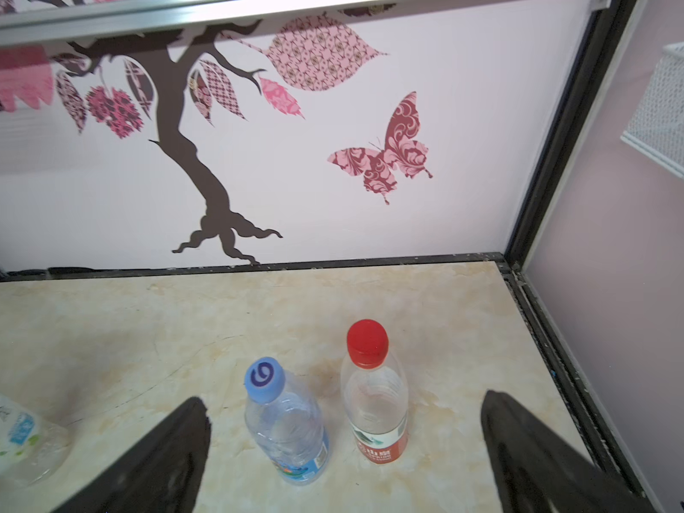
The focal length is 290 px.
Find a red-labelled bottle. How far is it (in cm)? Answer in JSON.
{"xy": [374, 413], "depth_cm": 25.4}
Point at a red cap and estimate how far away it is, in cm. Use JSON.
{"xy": [368, 342], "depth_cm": 21.6}
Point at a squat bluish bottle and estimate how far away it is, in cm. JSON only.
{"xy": [288, 431], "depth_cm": 25.5}
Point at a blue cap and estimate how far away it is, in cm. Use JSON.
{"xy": [264, 378], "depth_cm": 23.7}
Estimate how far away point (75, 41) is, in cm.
42.1
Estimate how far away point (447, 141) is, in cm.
48.0
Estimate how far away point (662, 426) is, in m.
0.332
